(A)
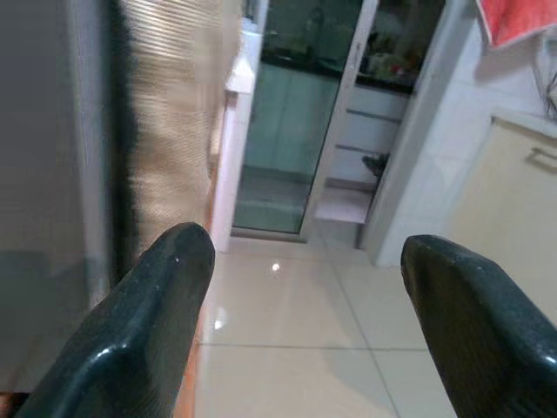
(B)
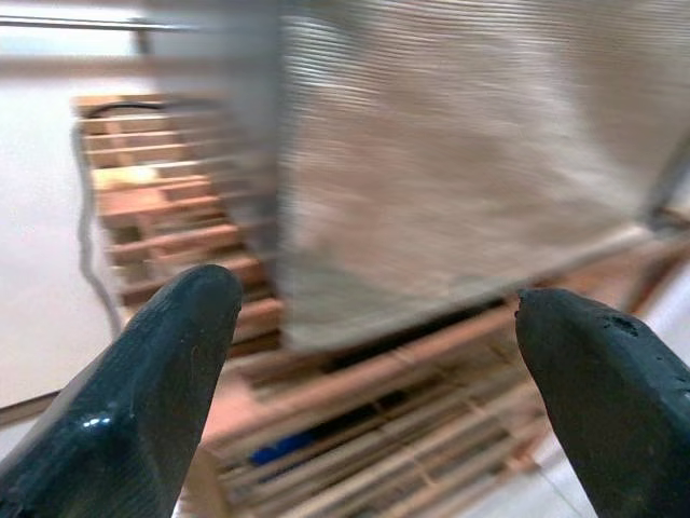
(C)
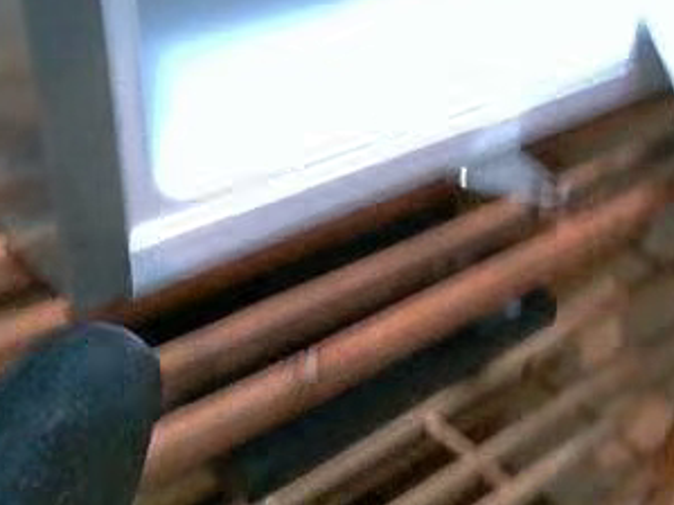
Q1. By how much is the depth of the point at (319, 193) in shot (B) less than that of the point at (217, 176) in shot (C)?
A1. 9.3 centimetres

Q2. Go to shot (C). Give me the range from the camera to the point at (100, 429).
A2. approx. 8.3 centimetres

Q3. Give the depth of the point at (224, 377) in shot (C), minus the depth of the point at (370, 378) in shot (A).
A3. -69.3 centimetres

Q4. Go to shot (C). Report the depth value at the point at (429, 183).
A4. approx. 34.1 centimetres

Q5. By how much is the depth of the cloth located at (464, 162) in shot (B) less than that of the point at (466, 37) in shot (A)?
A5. 90.1 centimetres

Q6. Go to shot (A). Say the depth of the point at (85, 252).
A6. approx. 15.8 centimetres

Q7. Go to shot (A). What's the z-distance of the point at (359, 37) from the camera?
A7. approx. 118.7 centimetres

